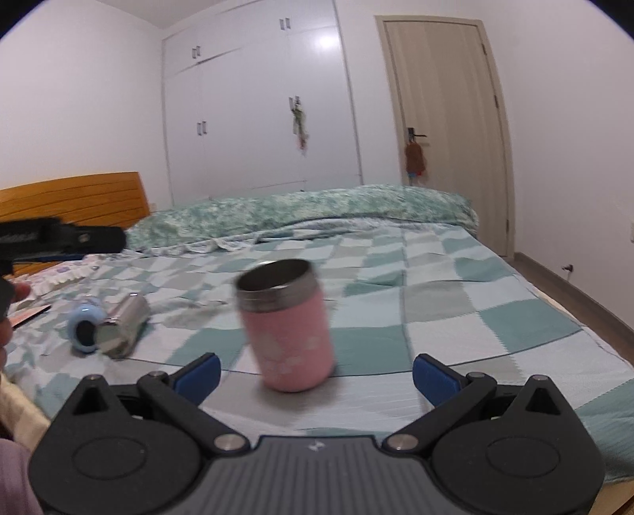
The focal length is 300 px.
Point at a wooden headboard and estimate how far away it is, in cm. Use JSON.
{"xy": [100, 199], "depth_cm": 150.8}
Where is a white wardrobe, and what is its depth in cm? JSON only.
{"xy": [232, 70], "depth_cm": 189.6}
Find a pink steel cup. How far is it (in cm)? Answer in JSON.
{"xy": [280, 297], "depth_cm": 22.7}
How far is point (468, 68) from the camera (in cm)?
156.4
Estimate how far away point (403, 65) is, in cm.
167.3
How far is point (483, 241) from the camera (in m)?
2.006
